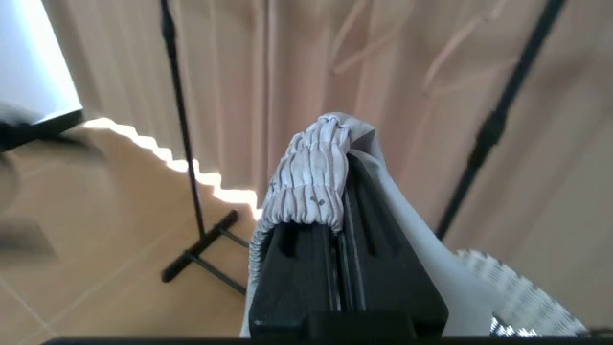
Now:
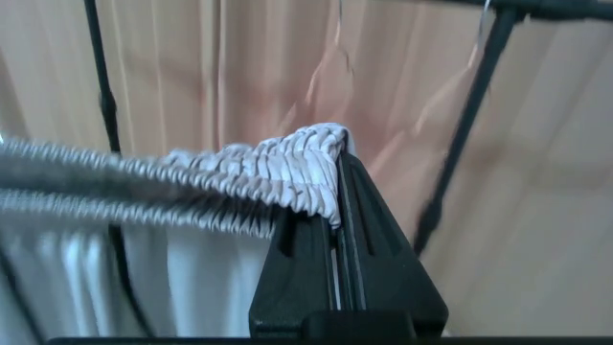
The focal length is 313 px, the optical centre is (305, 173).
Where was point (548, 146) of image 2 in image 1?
out of view
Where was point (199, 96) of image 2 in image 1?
[250, 25]
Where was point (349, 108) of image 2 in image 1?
[405, 28]
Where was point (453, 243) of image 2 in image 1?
[511, 174]
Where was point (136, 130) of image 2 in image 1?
[191, 67]
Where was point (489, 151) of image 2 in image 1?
[564, 69]
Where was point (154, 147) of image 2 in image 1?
[208, 82]
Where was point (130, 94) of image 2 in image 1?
[184, 29]
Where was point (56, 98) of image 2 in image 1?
[116, 38]
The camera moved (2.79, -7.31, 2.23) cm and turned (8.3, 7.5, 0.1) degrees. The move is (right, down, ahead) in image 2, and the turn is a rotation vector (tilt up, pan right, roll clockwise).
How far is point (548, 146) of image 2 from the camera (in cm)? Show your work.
Same point in image 1: out of view, so can't triangulate
Depth ≈ 70.1 cm
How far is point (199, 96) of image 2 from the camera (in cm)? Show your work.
Same point in image 1: (250, 25)
Lens distortion: small
Corrected for the turn = (250, 25) rotated by (-8.3, -7.5, -0.1) degrees = (211, 74)
Parallax in y = 74 - 96 = -22 px
Pixels from centre = 74 - 173 = -99 px
Depth = (focal length · move down - pixels from centre · move ahead) / parallax = (313 · (-7.31) - (-99) · 2.23) / (-22) = (-2288.03 - (-220.77)) / (-22) = -2067.26 / (-22) = 94.0 cm
